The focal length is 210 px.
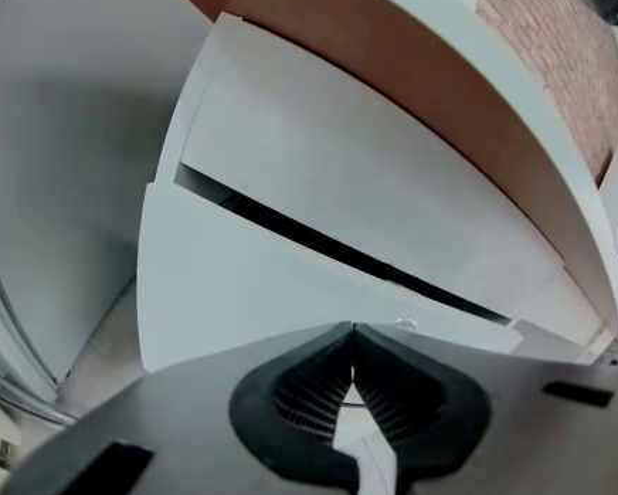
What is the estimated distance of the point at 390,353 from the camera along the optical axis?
79 mm

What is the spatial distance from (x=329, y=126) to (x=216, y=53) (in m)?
0.069

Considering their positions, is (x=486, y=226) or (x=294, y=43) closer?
(x=294, y=43)

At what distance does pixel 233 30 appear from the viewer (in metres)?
0.072

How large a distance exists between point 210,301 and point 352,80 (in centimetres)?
13.9

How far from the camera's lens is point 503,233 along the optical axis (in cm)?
11.2

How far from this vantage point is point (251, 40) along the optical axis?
0.074 m

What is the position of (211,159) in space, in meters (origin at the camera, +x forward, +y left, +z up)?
(0.106, 0.053, 0.045)

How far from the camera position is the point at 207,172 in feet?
0.360

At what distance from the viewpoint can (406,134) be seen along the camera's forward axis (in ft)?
0.295

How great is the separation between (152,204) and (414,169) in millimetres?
145

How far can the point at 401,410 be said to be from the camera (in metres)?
0.073

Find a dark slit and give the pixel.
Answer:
(338, 257)

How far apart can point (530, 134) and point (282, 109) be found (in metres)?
0.101

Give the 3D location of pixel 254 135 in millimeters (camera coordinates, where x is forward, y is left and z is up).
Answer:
(98, 29, 55)

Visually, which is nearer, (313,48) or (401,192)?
(313,48)

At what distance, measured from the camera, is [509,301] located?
0.474ft

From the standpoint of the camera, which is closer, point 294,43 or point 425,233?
point 294,43
